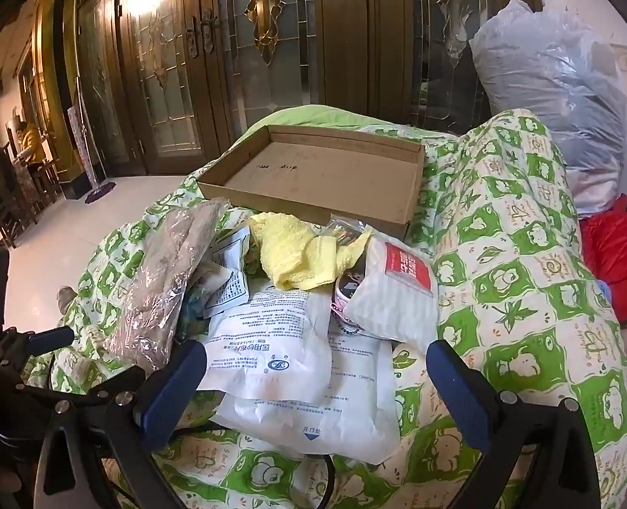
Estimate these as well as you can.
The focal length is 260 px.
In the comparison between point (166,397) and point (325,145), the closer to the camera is point (166,397).
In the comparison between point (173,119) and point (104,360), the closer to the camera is point (104,360).
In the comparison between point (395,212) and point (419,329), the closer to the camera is point (419,329).
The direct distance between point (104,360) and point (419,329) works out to 10.6in.
